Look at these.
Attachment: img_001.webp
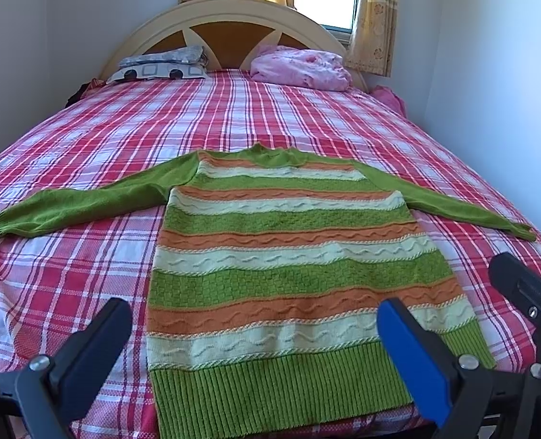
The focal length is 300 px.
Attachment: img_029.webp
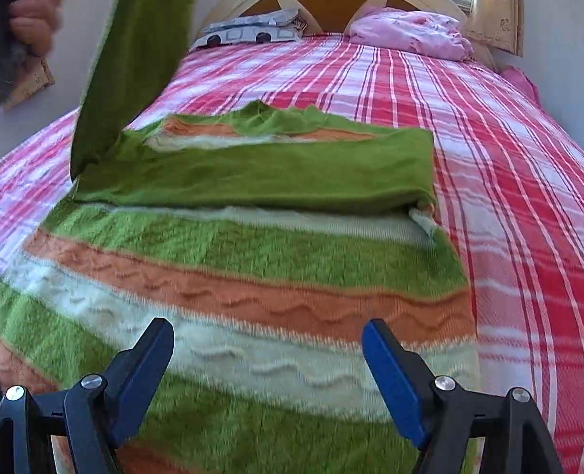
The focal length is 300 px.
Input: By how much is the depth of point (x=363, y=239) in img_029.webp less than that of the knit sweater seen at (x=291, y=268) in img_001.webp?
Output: 138 millimeters
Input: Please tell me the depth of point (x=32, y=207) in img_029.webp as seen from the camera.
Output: around 295 millimeters
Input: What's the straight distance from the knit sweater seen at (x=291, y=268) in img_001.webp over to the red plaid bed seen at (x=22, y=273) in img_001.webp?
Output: around 349 millimeters
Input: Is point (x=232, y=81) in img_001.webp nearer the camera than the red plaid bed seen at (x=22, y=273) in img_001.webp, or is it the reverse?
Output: the red plaid bed seen at (x=22, y=273) in img_001.webp
